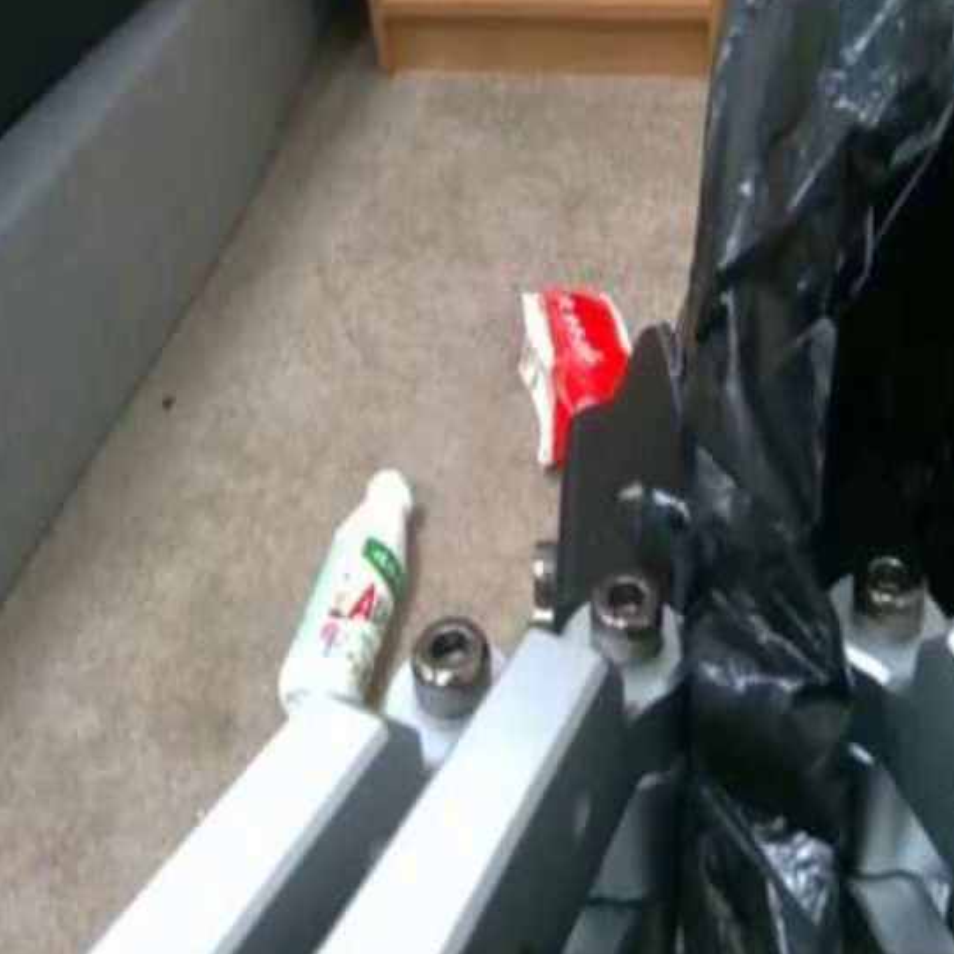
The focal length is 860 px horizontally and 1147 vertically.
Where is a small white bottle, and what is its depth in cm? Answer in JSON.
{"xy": [358, 586], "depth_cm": 50.8}
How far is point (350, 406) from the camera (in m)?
0.67
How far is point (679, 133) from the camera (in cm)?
86.2
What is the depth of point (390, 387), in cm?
67.9
